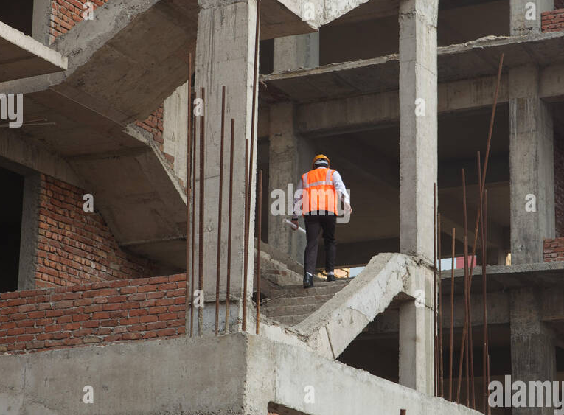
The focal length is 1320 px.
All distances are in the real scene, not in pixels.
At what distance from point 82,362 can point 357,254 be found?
2416cm

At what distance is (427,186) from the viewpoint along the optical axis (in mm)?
14603

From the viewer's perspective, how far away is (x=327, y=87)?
82.8 ft

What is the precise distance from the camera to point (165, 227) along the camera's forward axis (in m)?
17.7

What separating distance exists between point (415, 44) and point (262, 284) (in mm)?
3225

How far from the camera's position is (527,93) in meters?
24.0

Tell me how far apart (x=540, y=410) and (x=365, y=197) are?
333 inches

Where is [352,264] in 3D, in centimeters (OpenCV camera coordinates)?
(182, 146, 3373)

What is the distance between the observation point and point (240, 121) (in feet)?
37.7

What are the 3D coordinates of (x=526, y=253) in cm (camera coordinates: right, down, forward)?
(433, 81, 2326)

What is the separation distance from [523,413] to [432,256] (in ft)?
30.6

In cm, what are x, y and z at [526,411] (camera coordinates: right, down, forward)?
(427, 358, 2287)

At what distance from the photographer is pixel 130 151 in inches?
679

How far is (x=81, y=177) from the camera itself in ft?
57.8

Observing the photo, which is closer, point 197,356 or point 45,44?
point 197,356

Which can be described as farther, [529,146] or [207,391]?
[529,146]

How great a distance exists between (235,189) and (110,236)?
6989mm

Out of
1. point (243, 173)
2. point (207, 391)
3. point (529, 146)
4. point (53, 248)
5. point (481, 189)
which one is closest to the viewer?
point (207, 391)

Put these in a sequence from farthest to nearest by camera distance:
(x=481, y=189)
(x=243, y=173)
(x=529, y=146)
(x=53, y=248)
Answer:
(x=529, y=146) → (x=53, y=248) → (x=481, y=189) → (x=243, y=173)

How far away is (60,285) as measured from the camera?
17.0 meters

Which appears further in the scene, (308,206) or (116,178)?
(116,178)

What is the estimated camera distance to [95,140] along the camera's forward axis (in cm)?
1694

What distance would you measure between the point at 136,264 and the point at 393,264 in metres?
5.84
